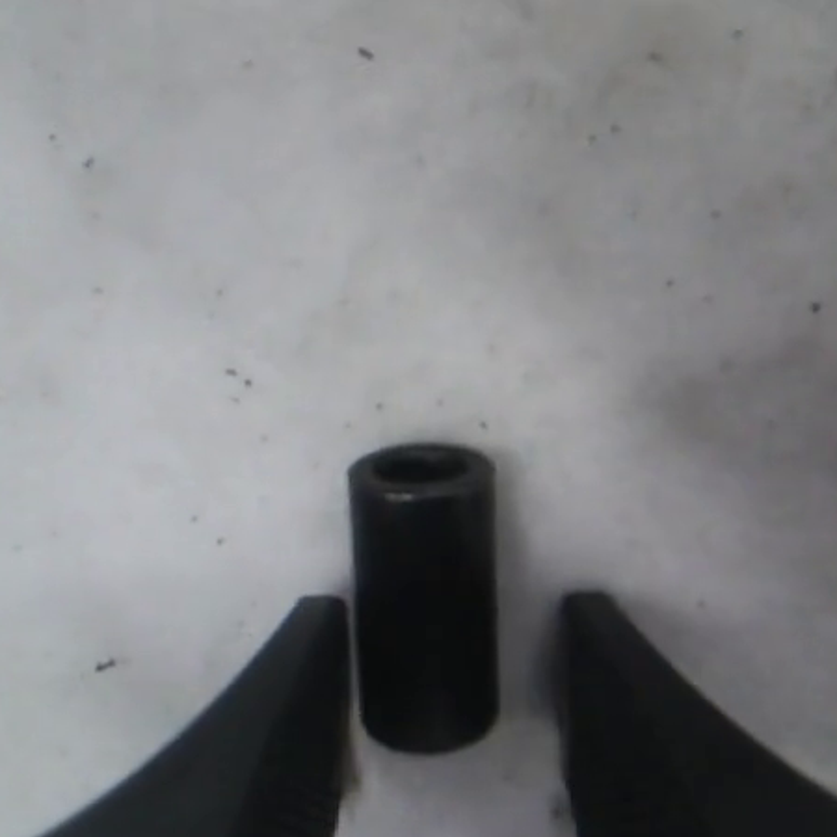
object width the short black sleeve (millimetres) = 17
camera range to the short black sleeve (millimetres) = 105
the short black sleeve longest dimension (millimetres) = 38
